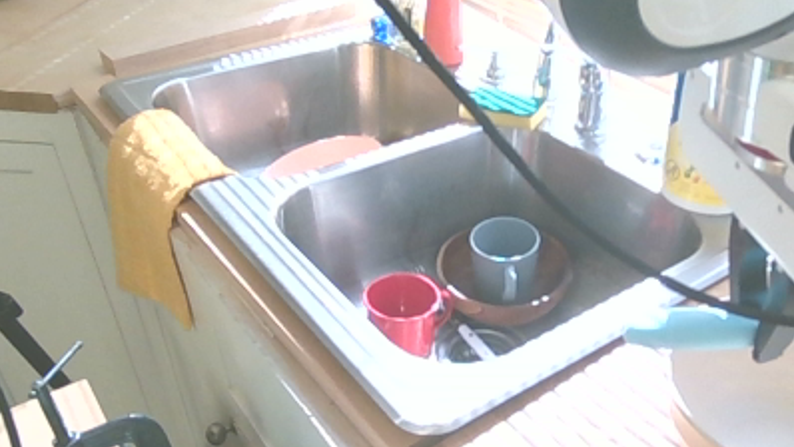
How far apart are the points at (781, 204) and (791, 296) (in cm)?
6.8
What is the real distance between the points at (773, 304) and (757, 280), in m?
0.034
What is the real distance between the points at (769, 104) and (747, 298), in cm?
16.7
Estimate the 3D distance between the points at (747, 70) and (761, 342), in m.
0.186
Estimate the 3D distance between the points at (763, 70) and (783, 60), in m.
0.011
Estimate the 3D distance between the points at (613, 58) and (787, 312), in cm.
22.3
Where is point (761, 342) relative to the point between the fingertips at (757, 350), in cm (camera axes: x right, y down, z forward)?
-1.0, -0.8, -3.3
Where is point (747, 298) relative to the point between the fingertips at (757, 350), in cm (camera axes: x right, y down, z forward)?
-1.4, -3.5, -2.1
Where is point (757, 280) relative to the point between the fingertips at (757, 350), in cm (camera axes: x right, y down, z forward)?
-1.0, -4.6, -2.9
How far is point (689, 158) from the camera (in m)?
0.507
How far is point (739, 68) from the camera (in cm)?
37.0
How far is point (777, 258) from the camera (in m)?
0.425
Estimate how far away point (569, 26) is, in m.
0.316
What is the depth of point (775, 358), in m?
0.500
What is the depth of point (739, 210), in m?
0.455
